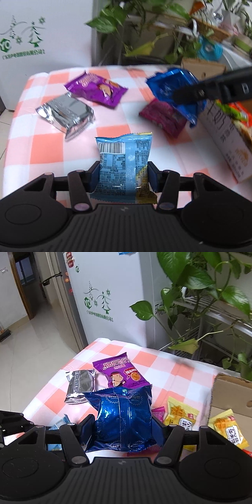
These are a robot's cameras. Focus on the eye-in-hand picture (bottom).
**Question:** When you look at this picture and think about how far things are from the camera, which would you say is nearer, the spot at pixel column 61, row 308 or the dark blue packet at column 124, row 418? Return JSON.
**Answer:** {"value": "dark blue packet at column 124, row 418"}

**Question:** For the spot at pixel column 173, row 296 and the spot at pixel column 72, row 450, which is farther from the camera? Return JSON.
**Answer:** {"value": "spot at pixel column 173, row 296"}

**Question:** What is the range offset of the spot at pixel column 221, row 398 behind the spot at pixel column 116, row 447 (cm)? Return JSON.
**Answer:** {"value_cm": 9.9}

